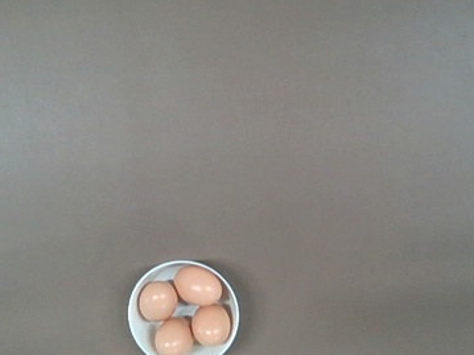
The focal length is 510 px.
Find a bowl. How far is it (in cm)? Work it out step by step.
Pixel: (143, 329)
Edges: (128, 314), (238, 314)
Apparent span = 238 - 128 = 110 px
Actual span ≈ 11.8 cm
Depth = focal length × actual span / apparent span = 510 × 11.8 / 110 = 54.7 cm
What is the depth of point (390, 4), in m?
0.546
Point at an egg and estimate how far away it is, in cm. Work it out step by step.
Pixel: (198, 285)
Edges: (174, 285), (221, 285)
Apparent span = 221 - 174 = 47 px
Actual span ≈ 4.9 cm
Depth = focal length × actual span / apparent span = 510 × 4.9 / 47 = 53.2 cm
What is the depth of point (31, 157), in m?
0.580
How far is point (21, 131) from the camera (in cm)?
57.8
